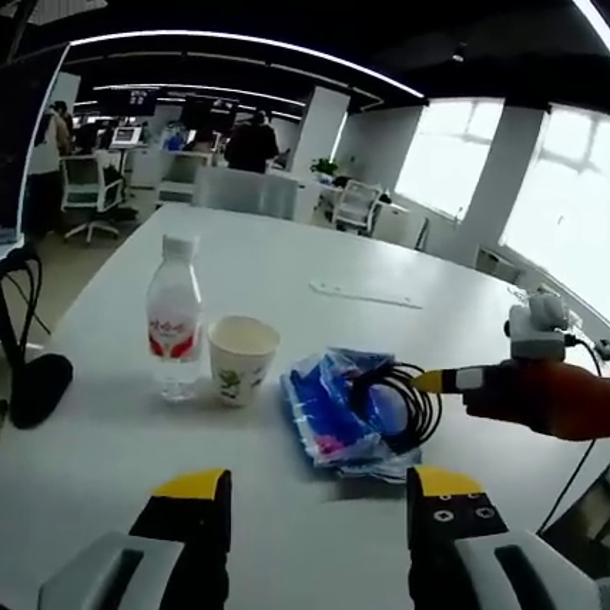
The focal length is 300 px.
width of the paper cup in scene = 0.058 m
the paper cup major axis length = 0.095 m
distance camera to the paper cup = 0.304 m
